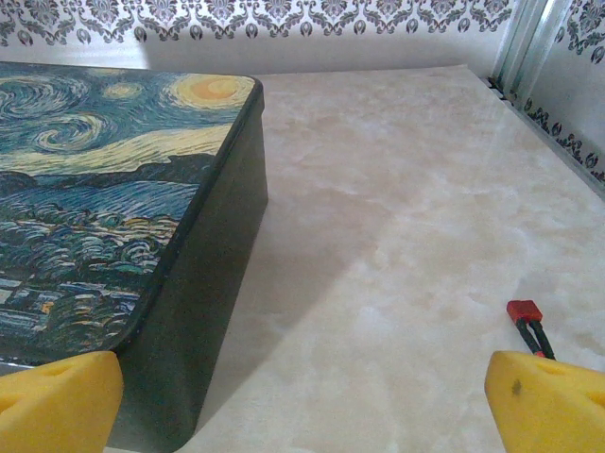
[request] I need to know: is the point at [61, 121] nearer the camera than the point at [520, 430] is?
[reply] nope
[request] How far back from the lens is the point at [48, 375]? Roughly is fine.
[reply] The z-distance from the camera to the point at [48, 375] is 77 millimeters.
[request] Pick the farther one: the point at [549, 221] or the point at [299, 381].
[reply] For the point at [549, 221] versus the point at [299, 381], the deeper object is the point at [549, 221].
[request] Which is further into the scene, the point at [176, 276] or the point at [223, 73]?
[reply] Of the point at [176, 276] and the point at [223, 73], the more remote from the camera is the point at [223, 73].
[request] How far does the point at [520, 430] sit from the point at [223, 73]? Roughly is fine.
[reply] The real-world distance between the point at [223, 73] and the point at [520, 430] is approximately 439 millimeters.
